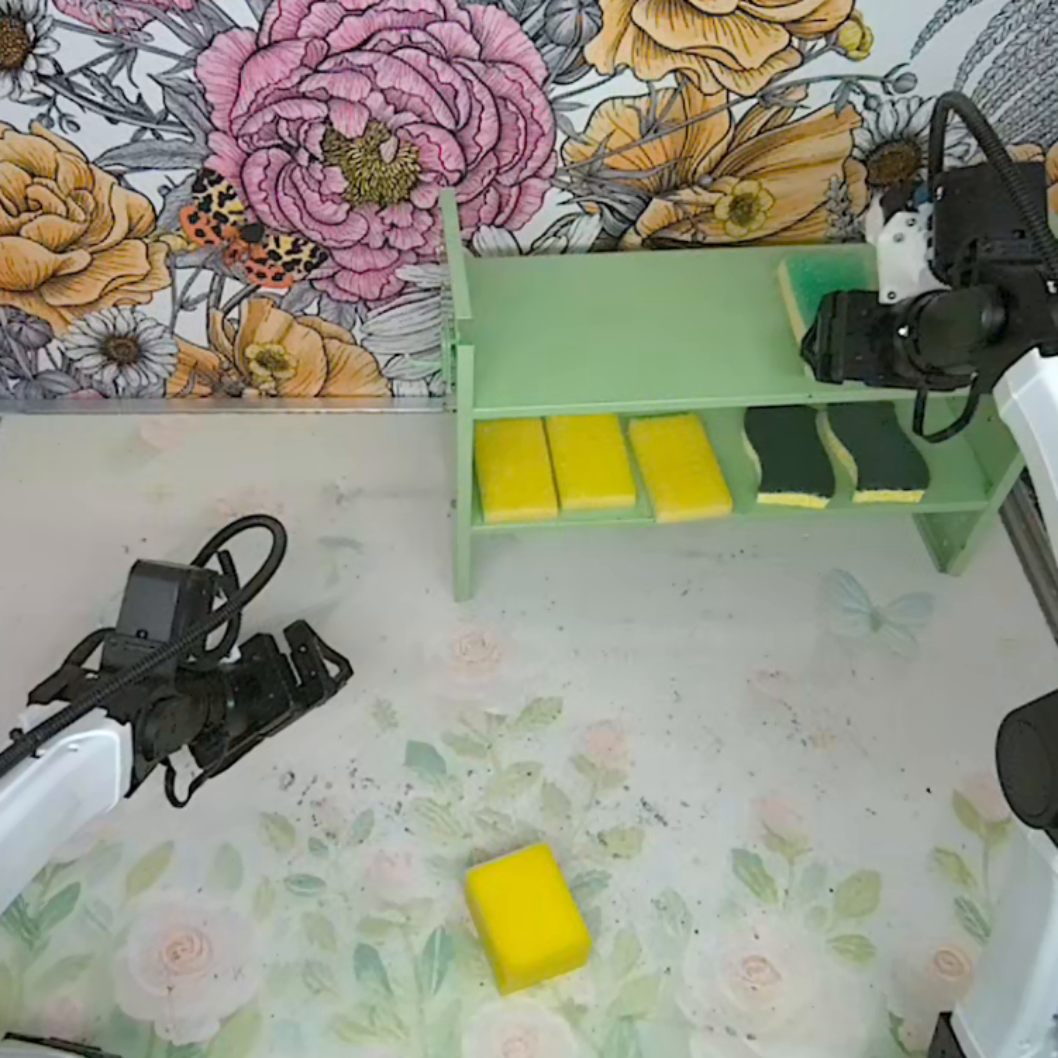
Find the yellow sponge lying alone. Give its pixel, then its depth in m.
(533, 929), 0.823 m
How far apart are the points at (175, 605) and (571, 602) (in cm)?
47.9
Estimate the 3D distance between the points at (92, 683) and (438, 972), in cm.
38.1
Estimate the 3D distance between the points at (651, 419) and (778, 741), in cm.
32.2
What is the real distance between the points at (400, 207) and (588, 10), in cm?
26.1
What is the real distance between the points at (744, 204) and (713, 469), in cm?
29.9
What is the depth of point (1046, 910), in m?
0.587
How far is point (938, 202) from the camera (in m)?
0.687
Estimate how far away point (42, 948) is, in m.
0.852
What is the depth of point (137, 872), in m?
0.889
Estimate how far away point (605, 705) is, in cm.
100.0
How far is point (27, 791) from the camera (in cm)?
54.1
